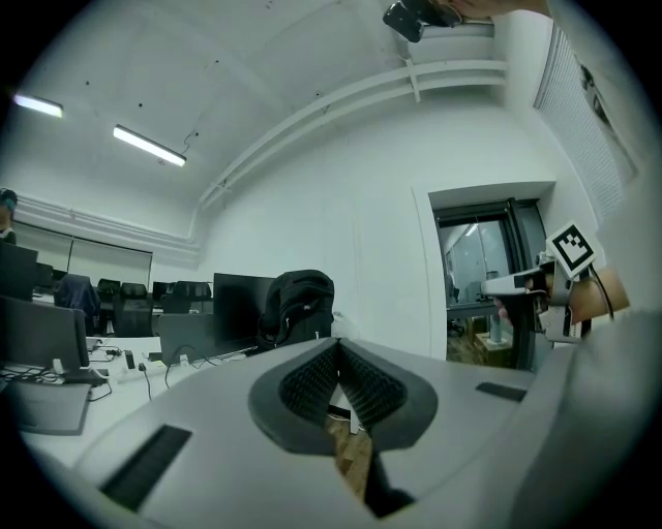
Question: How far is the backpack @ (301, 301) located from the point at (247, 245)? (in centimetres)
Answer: about 173.9 cm

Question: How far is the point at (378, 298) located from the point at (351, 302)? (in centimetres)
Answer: about 21.0 cm

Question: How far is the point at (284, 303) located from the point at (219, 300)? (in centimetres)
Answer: about 41.6 cm

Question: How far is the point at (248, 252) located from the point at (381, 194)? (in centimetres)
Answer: about 171.3 cm

